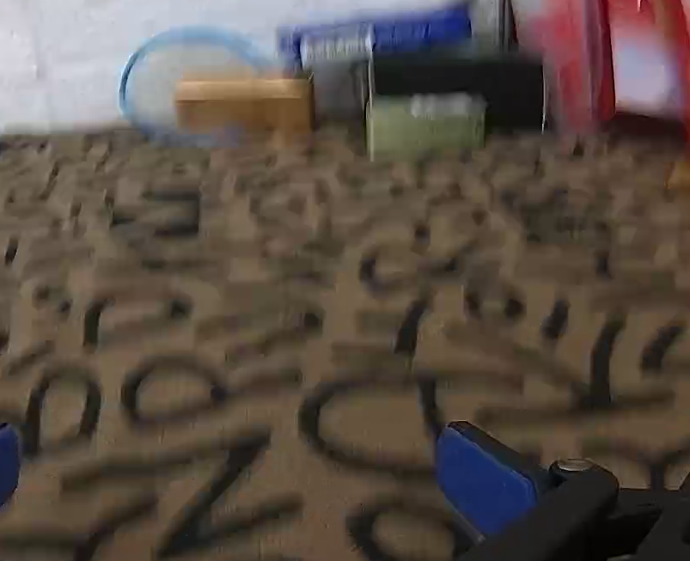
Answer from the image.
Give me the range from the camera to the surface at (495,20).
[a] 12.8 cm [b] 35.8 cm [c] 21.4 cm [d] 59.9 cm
b
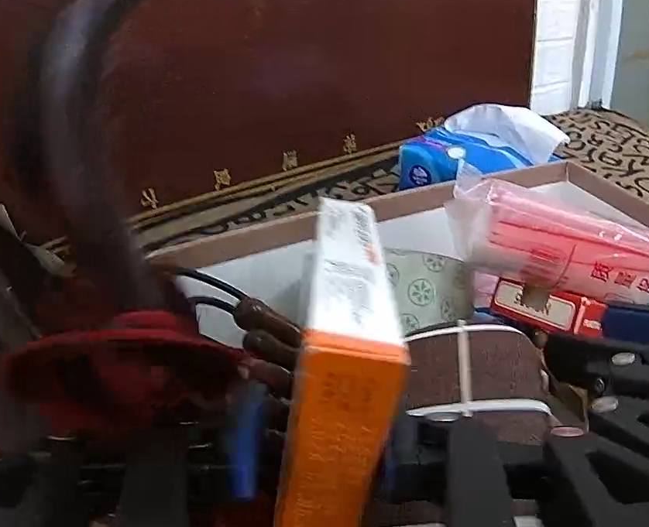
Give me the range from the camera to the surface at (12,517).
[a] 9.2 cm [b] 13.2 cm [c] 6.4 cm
c
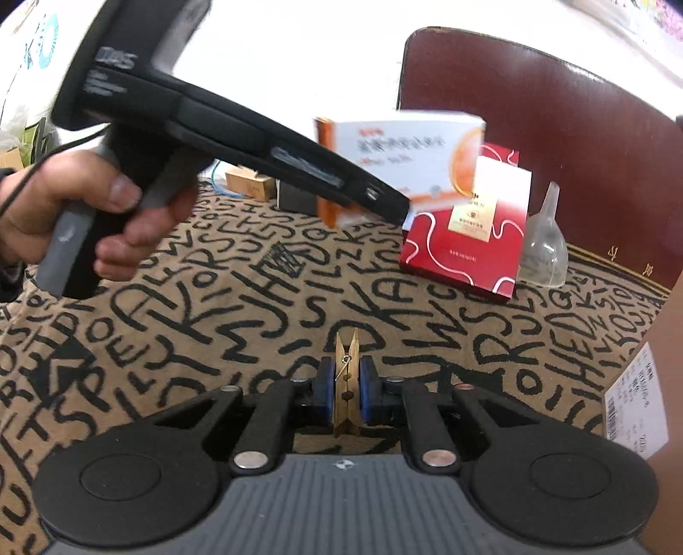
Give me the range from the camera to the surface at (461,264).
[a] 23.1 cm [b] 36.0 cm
a
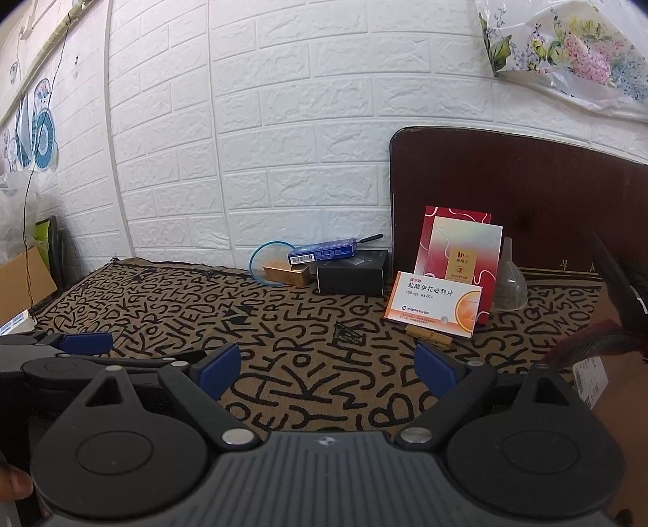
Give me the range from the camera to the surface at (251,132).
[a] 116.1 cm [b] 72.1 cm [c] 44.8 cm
c
